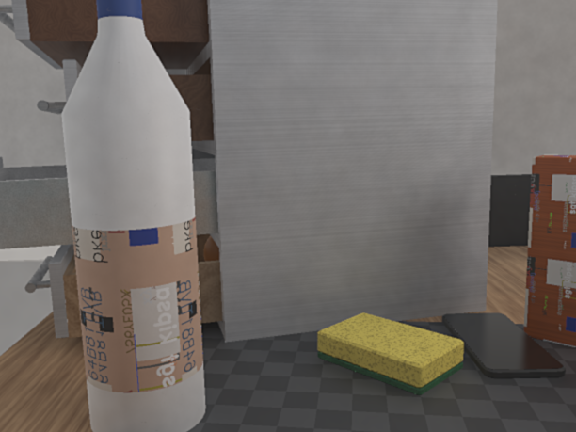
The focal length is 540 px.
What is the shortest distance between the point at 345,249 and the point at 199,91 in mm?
224

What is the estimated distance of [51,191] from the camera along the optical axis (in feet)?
1.706

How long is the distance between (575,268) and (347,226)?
220 mm

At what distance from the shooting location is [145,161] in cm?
35.4

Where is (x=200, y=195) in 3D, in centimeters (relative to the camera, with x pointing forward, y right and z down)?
(55.9, -9.1, -2.1)

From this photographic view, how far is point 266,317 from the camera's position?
1.879 ft

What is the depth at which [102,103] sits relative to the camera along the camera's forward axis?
1.135ft

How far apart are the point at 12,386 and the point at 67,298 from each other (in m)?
0.096

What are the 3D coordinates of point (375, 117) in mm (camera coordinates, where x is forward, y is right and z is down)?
(571, 91, -103)

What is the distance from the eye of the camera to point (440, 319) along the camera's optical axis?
619 mm

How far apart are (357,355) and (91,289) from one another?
0.239 metres

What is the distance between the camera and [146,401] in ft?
1.239

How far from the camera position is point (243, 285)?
0.560 metres

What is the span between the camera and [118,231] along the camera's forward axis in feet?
1.169

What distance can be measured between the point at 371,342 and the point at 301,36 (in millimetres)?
300

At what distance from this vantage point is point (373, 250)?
0.594m

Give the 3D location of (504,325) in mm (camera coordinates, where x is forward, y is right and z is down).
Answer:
(574, 226, 114)
